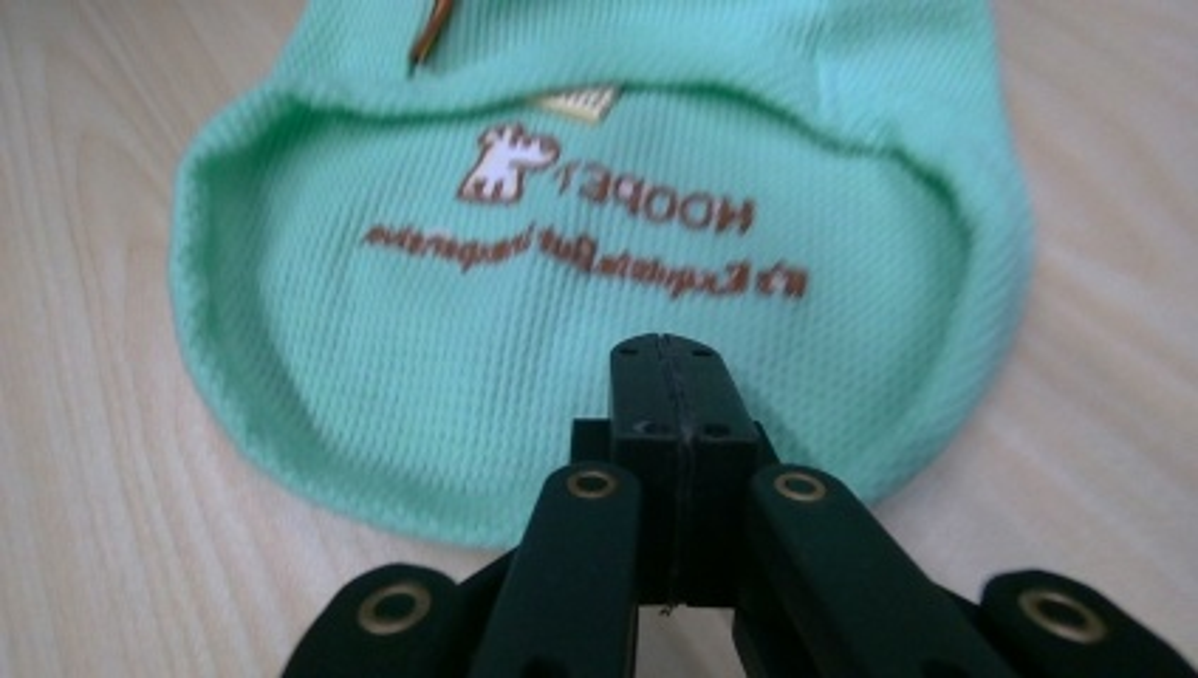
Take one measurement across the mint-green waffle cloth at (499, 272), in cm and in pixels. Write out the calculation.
True span ≈ 18.2 cm
Opposite edges: (170, 272), (1027, 272)
Span in the image = 1027 - 170 = 857 px
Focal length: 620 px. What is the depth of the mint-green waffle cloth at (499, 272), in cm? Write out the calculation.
Distance = focal length · true span / span in the image = 620 · 18.2 / 857 = 13.2 cm
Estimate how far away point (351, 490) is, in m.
0.117
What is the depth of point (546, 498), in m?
0.067
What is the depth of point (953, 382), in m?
0.116
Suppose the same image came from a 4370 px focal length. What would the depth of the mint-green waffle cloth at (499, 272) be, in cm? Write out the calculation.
Distance = focal length · true span / span in the image = 4370 · 18.2 / 857 = 92.8 cm
